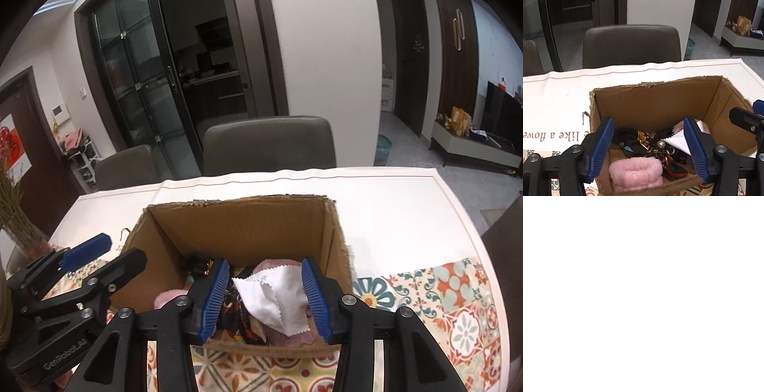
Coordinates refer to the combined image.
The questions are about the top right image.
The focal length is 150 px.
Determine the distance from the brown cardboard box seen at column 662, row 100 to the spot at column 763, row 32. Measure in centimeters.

317.7

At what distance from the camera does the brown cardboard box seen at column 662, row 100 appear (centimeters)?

25.9

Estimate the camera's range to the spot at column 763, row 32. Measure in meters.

2.065

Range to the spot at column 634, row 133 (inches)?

11.0

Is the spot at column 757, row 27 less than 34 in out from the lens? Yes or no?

no

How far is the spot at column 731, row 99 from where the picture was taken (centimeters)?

24.3

